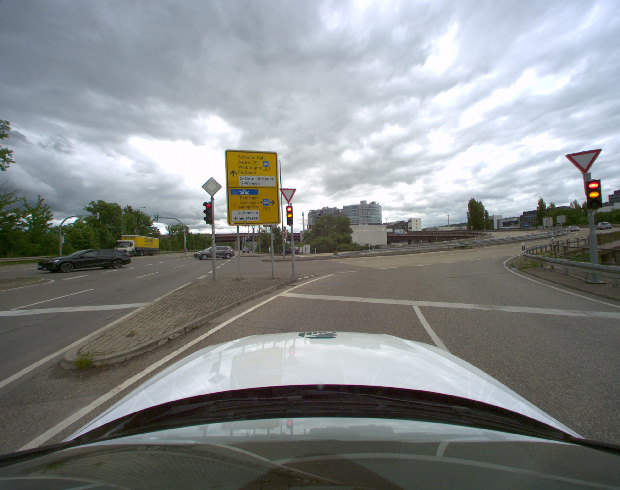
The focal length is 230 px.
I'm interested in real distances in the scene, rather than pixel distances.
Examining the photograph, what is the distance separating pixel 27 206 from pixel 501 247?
203 feet

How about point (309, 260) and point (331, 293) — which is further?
point (309, 260)

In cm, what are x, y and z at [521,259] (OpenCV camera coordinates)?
(1437, 109, 1608)

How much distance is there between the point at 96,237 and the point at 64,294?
43.4 meters

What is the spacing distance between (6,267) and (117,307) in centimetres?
2698

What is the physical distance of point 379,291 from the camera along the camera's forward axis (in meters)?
7.35

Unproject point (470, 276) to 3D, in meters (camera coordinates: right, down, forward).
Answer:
(6.67, 1.40, 9.93)

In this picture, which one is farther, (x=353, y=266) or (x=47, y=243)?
(x=47, y=243)

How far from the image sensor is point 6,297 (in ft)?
25.0

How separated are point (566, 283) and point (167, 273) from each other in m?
18.5

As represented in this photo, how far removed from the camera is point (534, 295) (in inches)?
254

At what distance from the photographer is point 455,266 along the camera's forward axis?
1402 cm

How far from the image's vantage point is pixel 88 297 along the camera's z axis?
7.20 metres

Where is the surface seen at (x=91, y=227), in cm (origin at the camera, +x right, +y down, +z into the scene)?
(-3903, -274, 4061)

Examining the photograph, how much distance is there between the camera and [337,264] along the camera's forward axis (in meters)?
18.2

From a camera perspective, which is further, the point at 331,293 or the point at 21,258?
the point at 21,258

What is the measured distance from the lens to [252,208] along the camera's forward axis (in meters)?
10.2

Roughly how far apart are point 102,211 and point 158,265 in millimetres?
32647

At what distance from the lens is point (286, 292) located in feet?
24.3

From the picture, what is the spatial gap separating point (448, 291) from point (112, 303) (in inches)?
382

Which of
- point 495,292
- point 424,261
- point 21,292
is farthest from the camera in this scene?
point 424,261

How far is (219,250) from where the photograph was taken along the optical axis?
29.4 meters

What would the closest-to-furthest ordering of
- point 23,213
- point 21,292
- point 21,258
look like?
point 21,292 < point 21,258 < point 23,213
